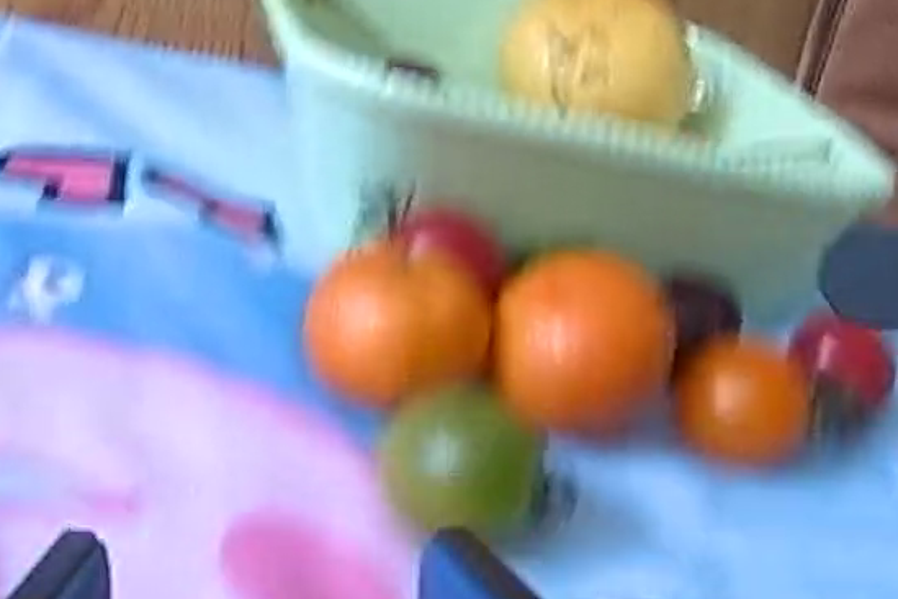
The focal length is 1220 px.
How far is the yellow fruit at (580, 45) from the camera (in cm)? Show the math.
Real size ≈ 6.4 cm
Endpoints: (503, 32), (693, 65)
Apparent size = sqrt((693 - 503)^2 + (65 - 32)^2) = 193 px
Distance = focal length * real size / apparent size = 1220 * 6.4 / 193 = 40.5 cm
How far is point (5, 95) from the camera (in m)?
0.359
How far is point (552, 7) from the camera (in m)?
0.391
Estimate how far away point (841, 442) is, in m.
0.276
